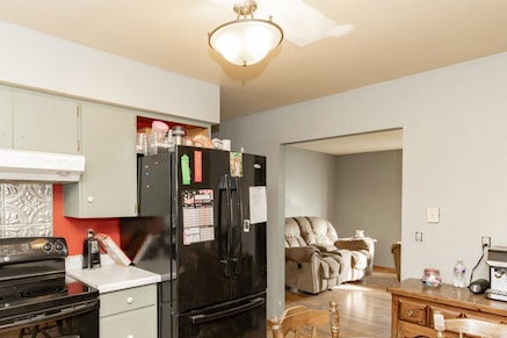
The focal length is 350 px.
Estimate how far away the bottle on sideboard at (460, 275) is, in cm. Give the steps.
Edge pixels: (459, 259), (459, 287)
True span ≈ 20.5 cm
Span in the image = 287 - 259 = 28 px
Depth = focal length * true span / span in the image = 350 * 20.5 / 28 = 256.2 cm
